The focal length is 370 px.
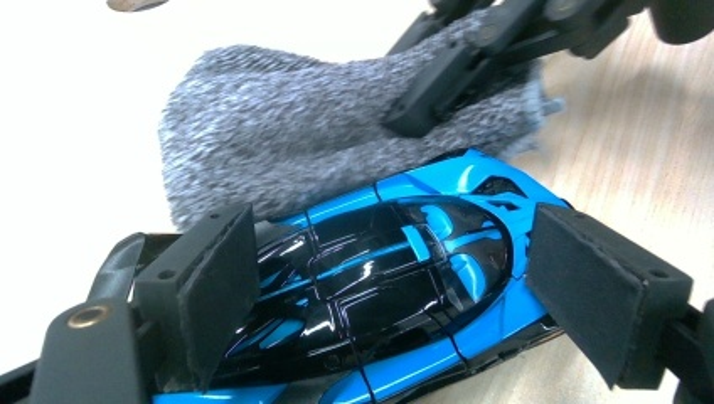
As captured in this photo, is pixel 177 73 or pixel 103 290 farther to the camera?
pixel 177 73

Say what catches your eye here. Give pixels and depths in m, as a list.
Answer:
- blue toy car (404, 253): 0.106 m

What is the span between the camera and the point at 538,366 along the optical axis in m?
0.12

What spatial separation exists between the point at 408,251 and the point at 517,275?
0.03 m

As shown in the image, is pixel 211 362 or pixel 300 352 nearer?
pixel 211 362

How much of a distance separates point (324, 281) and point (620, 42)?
22.3 centimetres

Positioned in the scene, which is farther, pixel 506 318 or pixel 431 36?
pixel 431 36

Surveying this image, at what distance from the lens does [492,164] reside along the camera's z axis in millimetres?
133

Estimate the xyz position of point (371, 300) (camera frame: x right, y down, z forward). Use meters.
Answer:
(0.004, 0.026, 0.098)

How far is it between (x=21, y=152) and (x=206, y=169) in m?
0.12

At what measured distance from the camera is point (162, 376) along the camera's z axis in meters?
0.06

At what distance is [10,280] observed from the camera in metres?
0.14

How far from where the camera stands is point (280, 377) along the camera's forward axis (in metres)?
0.09

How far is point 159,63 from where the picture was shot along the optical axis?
21.0 centimetres

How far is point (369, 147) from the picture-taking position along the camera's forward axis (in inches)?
5.27

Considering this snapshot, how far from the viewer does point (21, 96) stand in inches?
7.76

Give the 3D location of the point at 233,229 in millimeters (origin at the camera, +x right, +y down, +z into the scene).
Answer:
(-27, 6, 79)

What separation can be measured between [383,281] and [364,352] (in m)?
0.02
